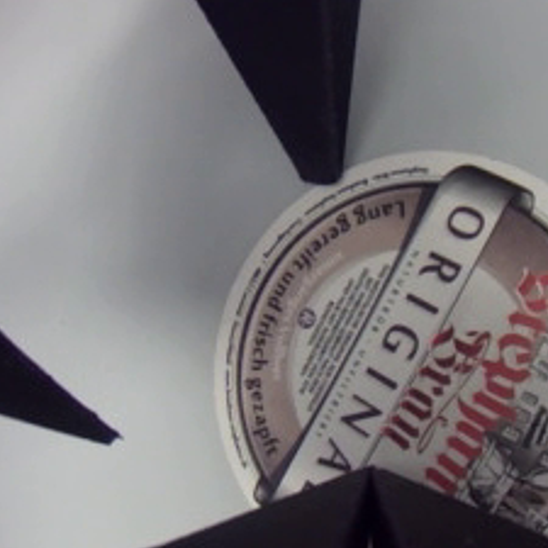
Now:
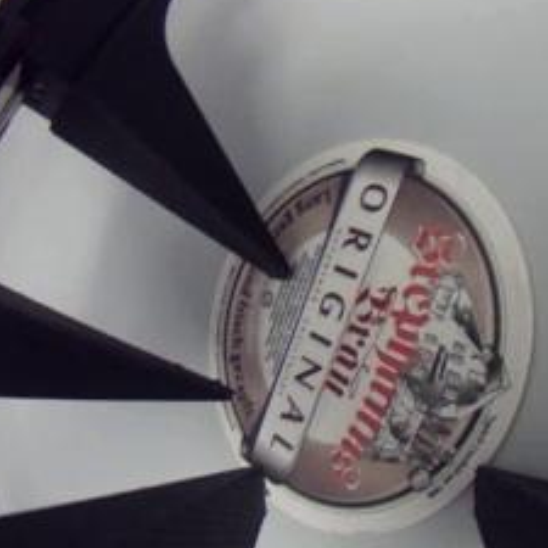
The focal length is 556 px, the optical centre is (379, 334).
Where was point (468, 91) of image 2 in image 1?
out of view
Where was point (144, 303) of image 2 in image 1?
[172, 427]
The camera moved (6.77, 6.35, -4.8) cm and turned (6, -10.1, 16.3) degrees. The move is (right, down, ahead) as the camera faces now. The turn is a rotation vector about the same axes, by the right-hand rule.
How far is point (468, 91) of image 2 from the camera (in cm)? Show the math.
In image 1: out of view, so can't triangulate
Estimated depth ≈ 12.6 cm
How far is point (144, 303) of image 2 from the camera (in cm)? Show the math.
In image 1: (172, 427)
Lens distortion: too large to triangulate
Estimated depth ≈ 19.4 cm
